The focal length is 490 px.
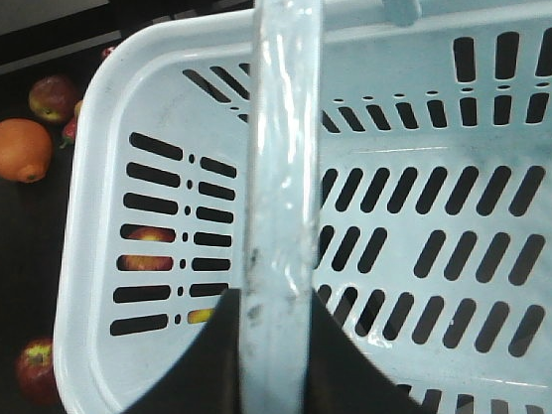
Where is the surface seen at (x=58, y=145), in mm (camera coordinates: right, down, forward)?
(-357, -101, 802)

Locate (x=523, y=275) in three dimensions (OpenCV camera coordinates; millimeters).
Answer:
(145, 40, 294)

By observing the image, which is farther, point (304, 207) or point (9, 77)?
point (9, 77)

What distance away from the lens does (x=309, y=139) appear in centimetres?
8.6

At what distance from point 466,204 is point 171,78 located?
19.6 centimetres

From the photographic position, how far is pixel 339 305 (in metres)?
0.34

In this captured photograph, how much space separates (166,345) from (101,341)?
4.3cm

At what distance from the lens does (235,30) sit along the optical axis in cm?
23.1

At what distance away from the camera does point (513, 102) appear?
0.25 meters

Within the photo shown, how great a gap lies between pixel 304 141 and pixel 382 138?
25.6cm

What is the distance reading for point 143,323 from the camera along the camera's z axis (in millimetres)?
281

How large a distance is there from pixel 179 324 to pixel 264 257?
0.23 m

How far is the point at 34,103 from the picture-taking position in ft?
2.54

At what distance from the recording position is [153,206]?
29.3 centimetres

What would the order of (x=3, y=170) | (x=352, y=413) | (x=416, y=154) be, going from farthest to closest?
(x=3, y=170)
(x=416, y=154)
(x=352, y=413)

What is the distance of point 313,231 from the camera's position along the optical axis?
86mm

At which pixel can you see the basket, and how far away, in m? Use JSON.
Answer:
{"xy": [89, 208], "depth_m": 0.247}
